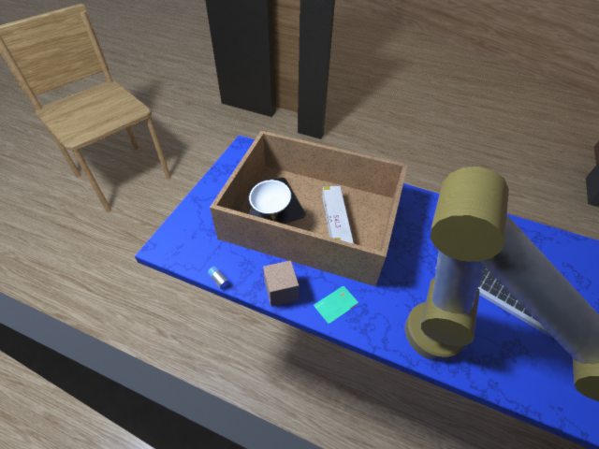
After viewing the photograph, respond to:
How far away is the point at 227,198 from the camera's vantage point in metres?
0.907

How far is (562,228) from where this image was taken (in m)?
2.076

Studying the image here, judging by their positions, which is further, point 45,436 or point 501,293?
point 45,436

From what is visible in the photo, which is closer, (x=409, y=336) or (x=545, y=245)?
(x=409, y=336)

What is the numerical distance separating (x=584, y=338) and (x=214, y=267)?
684 mm

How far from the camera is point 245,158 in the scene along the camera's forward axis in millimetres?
955

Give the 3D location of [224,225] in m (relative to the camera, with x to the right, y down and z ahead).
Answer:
(-0.177, 0.003, 0.884)

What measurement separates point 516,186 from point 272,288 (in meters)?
2.058

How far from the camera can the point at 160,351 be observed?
159.8 centimetres

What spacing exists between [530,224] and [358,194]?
1.487 ft

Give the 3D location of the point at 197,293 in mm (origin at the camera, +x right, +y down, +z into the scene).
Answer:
(-478, 324, 1777)

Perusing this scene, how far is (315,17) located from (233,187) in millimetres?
1449

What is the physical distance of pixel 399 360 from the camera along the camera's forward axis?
75.7cm

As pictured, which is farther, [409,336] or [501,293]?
[501,293]

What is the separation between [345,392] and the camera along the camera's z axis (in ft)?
4.950

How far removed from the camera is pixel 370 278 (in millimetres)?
846

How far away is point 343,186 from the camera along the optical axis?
1.064 metres
